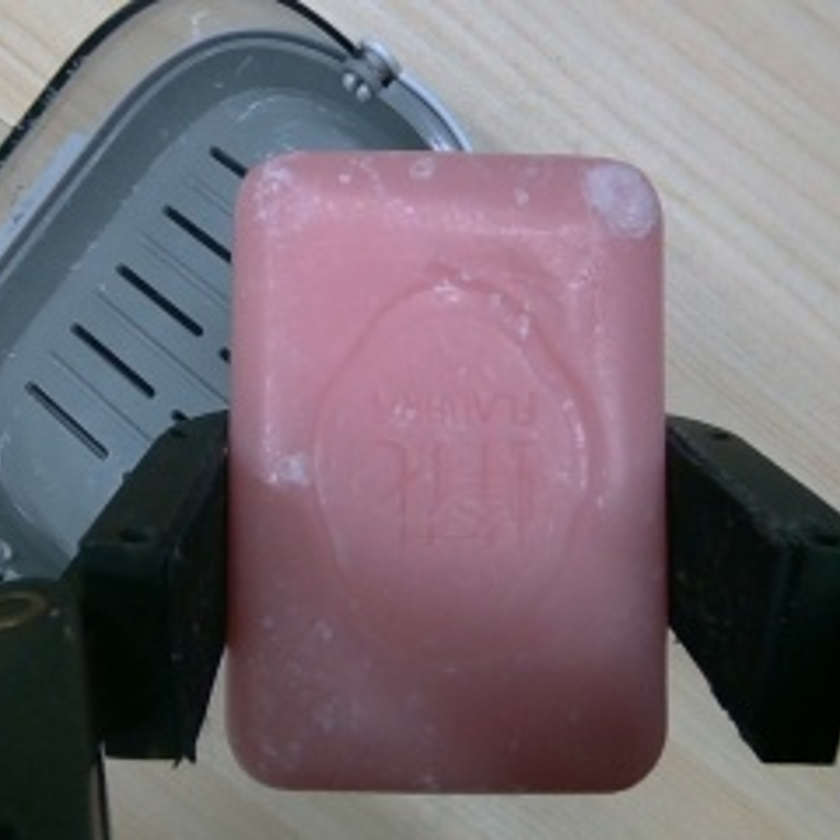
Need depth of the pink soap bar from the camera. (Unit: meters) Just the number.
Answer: 0.082
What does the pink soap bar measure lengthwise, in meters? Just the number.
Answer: 0.070
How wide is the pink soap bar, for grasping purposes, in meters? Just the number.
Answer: 0.049
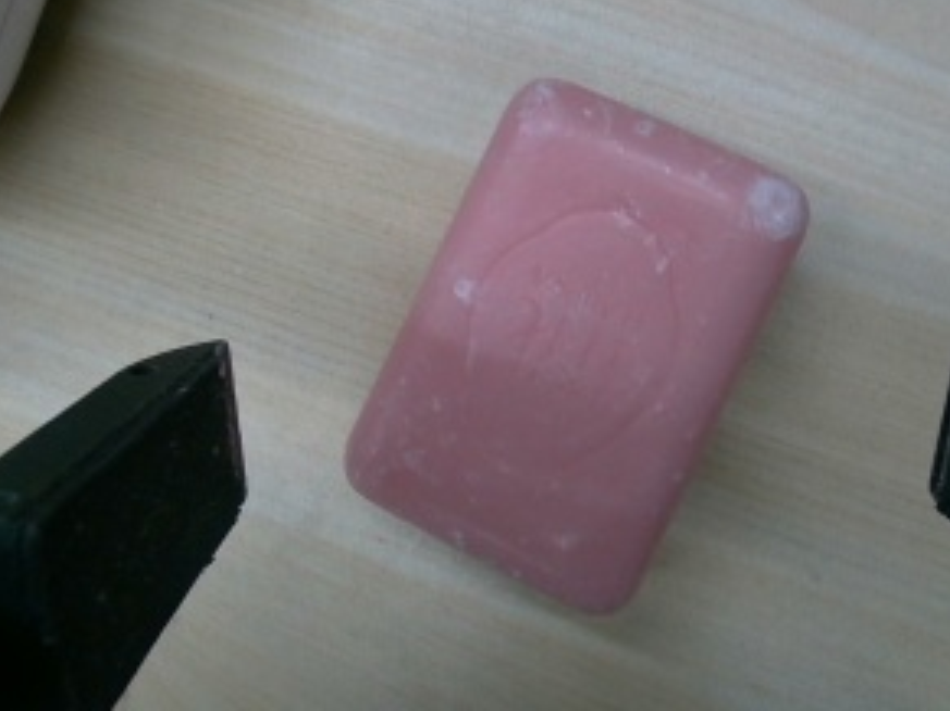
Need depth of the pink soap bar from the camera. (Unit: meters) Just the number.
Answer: 0.110
